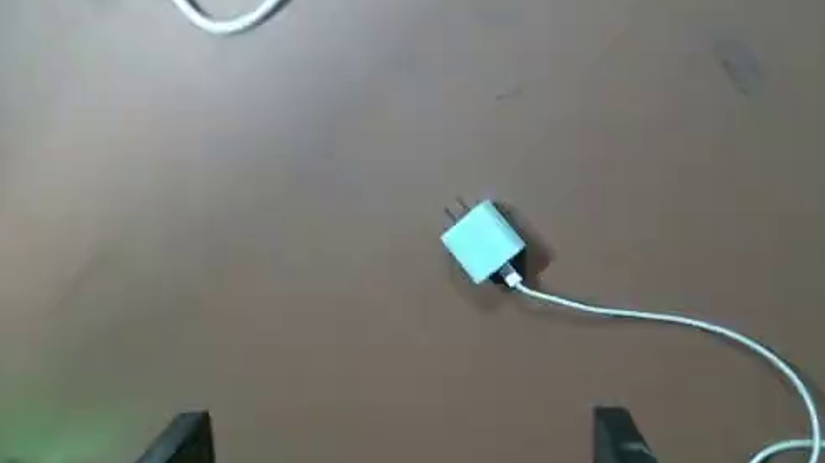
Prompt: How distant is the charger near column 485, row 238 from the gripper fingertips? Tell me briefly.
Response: 29.1 centimeters in a straight line.

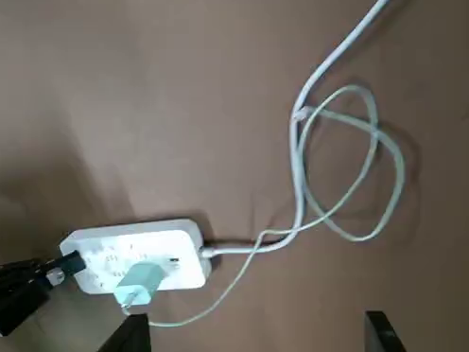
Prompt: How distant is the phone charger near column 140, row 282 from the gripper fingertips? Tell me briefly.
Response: 31.6 centimeters in a straight line.

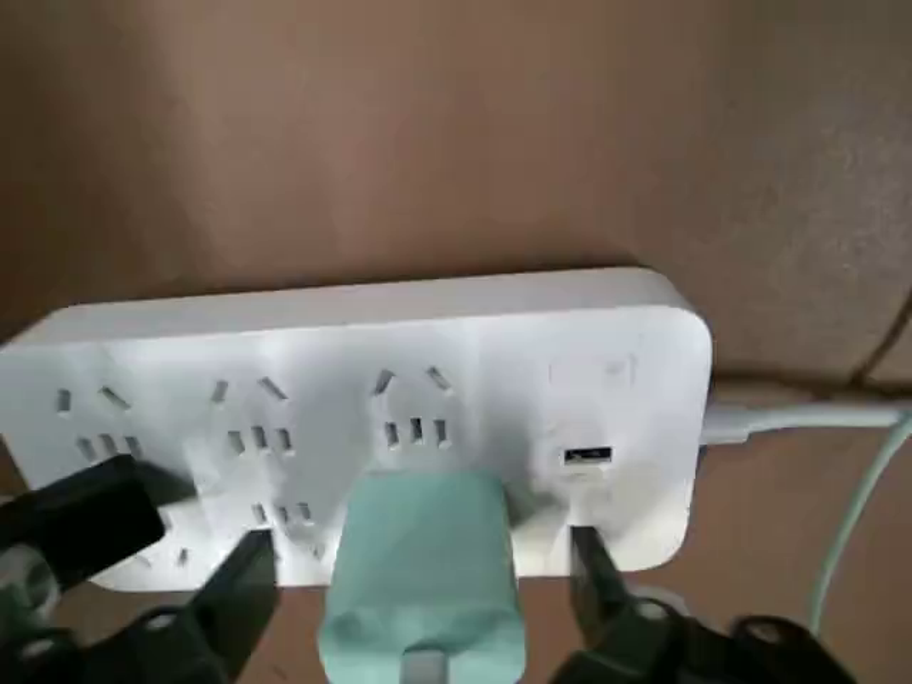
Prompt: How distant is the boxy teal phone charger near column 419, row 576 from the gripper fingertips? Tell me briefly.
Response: 3.9 centimeters in a straight line.

